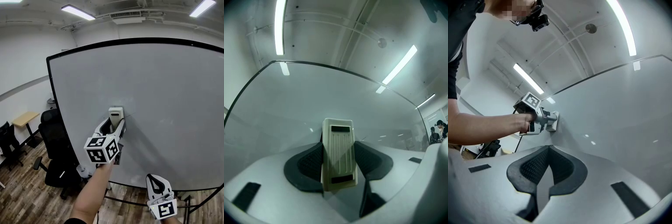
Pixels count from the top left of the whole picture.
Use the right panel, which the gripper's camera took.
The depth of pixel 559,66 is 2.00 metres.
Measured from the camera, the closer of pixel 562,68 and pixel 496,133 is pixel 496,133.
Along the viewing axis, pixel 550,81 lies beyond pixel 558,135 by 2.18 metres.
Pixel 527,57 sits 1.69 metres from the camera.
distance from pixel 559,66 to pixel 550,81 is roughly 0.70 metres
From where the picture was taken, pixel 522,73 is about 1.57 metres away.
